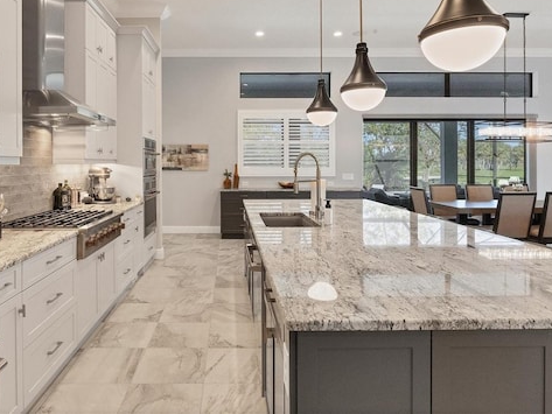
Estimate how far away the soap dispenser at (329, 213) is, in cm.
299.0
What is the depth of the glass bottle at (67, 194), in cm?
350.6
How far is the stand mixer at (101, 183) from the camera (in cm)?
412.9
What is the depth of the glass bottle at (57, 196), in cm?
344.7
